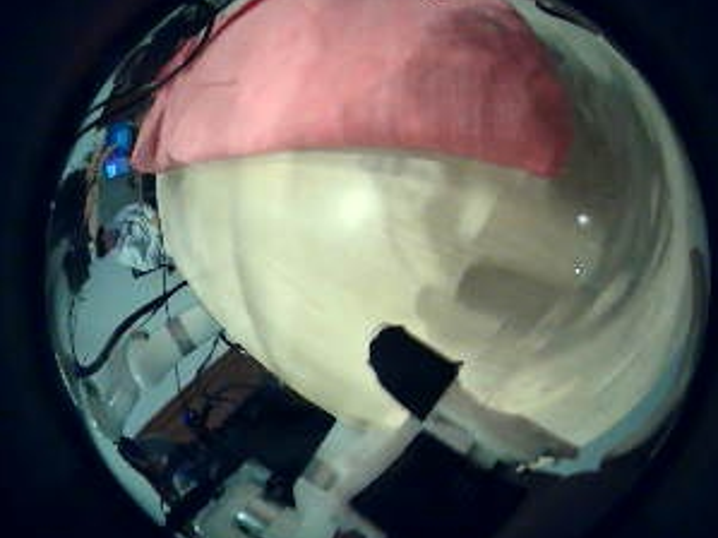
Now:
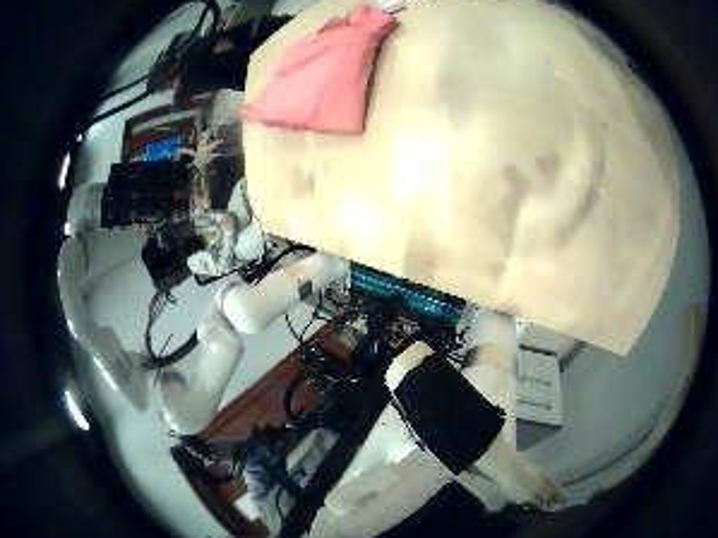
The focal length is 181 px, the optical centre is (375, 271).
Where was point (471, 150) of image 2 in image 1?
[288, 279]
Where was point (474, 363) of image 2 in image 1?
[308, 475]
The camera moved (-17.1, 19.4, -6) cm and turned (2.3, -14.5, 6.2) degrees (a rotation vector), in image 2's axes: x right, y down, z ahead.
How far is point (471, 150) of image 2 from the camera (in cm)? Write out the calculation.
In image 1: (288, 279)
Lens distortion: too large to triangulate
Estimated depth ≈ 21.1 cm
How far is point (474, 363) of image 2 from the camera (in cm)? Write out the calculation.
In image 1: (308, 475)
Lens distortion: too large to triangulate
Estimated depth ≈ 22.7 cm
